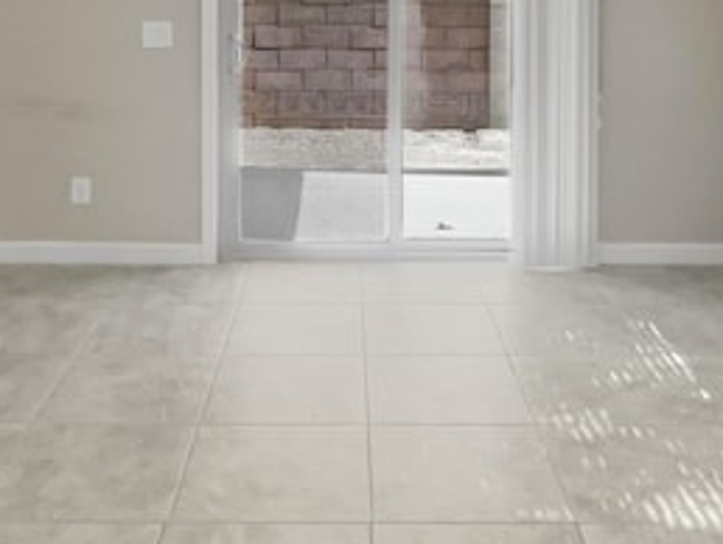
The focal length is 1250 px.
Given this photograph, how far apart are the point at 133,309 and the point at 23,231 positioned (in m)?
1.05

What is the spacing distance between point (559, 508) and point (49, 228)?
328cm

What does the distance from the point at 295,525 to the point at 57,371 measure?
144cm

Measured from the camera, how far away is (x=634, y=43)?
5.73 m

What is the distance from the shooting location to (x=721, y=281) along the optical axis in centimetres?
554

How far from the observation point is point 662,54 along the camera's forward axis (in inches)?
226

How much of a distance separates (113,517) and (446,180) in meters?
3.39

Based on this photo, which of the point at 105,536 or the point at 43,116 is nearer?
the point at 105,536

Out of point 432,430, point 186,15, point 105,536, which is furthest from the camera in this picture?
point 186,15

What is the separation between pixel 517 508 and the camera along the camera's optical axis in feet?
10.0

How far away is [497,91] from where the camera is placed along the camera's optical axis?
5886 mm

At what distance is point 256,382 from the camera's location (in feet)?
13.2

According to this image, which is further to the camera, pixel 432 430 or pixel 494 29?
pixel 494 29

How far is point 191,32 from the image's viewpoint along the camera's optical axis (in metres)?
5.55

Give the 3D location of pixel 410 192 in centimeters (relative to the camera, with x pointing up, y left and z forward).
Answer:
(39, -23, 600)

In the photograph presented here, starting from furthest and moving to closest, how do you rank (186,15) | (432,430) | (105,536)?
(186,15)
(432,430)
(105,536)

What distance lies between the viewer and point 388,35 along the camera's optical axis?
580 centimetres

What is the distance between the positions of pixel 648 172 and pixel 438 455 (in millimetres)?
2817

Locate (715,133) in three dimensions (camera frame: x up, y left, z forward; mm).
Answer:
(638, -1592, 5798)

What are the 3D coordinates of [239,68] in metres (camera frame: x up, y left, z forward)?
(0.94, 0.56, 5.69)

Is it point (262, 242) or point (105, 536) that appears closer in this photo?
point (105, 536)

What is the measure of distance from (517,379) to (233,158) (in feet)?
7.13

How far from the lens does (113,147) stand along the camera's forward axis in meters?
5.60
